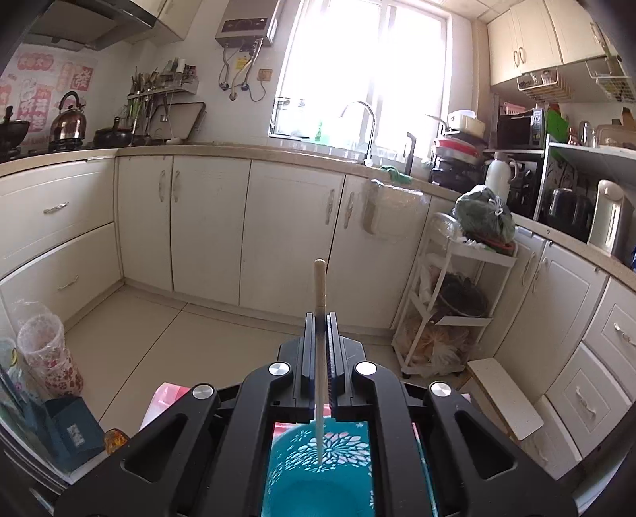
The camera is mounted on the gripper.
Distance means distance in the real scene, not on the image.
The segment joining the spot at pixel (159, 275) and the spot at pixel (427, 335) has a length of 51 inches.
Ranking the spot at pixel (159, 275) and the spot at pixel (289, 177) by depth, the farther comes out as the spot at pixel (159, 275).
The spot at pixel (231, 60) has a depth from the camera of 44 inches.
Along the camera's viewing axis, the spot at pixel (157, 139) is 46 inches out.
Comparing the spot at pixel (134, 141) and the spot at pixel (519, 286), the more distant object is the spot at pixel (134, 141).
